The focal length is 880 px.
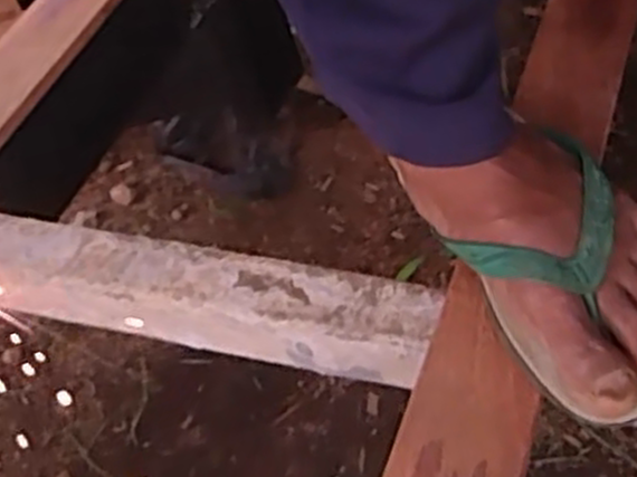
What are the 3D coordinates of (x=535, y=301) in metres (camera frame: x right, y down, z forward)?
(0.106, 0.031, 0.421)

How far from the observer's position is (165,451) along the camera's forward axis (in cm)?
129.5

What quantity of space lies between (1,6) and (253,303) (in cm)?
73.8

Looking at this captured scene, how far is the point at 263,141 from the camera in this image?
1.583 m

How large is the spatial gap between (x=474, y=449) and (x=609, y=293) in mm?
100

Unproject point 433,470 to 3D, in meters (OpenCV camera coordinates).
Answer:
(0.055, 0.109, 0.419)

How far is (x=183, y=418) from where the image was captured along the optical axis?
52.00 inches

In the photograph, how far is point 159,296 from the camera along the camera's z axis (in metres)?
0.544

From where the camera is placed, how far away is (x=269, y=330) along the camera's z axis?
20.47 inches

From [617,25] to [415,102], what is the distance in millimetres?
223

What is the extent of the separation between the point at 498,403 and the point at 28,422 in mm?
1074

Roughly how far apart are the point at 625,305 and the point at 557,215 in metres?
0.056

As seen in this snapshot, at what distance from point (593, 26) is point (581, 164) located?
0.563ft

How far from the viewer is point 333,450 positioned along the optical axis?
1232 mm

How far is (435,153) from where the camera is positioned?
45.1 cm

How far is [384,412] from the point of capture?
1246 mm

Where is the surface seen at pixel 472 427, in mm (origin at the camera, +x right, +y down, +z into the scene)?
(76, 92, 428)

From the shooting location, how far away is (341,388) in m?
1.279
